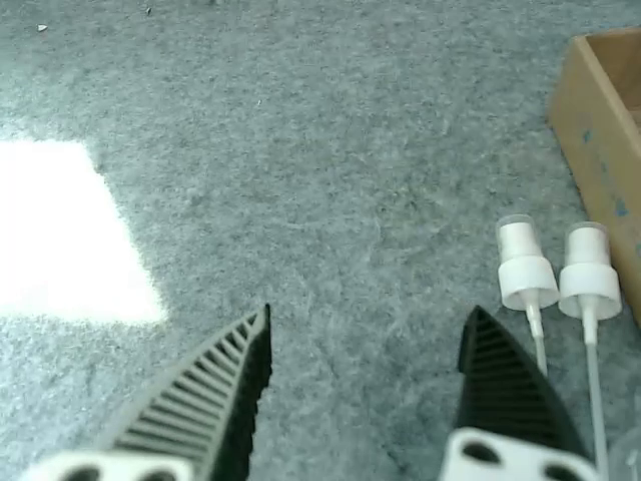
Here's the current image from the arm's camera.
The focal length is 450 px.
Prompt: closest to cam between the point at x=277, y=416 and the point at x=123, y=426?
Response: the point at x=123, y=426

Prompt: Judging by depth only, is the spray tops seen at x=526, y=265 nearer to the viewer than the point at x=261, y=32? (yes/no)
Response: yes

Prompt: How long would a straight line from the spray tops seen at x=526, y=265 to the point at x=417, y=318 be (m)?
Response: roughly 0.054 meters

Prompt: Is the point at x=417, y=318 more in the foreground than the point at x=163, y=451? (yes/no)
Response: no

Prompt: What's the distance to the point at x=56, y=177 from the camera position (m)?
Response: roughly 0.290 meters

Prompt: Camera-to-point at x=470, y=465 range (m)?
Response: roughly 0.074 meters

Prompt: Roughly how far is the point at x=163, y=451 from the point at x=261, y=32 in the actual scene (m)?
Response: roughly 0.334 meters

Prompt: What's the length of the vector from the point at x=56, y=177 to the point at x=277, y=416 (m)?
Response: roughly 0.213 meters

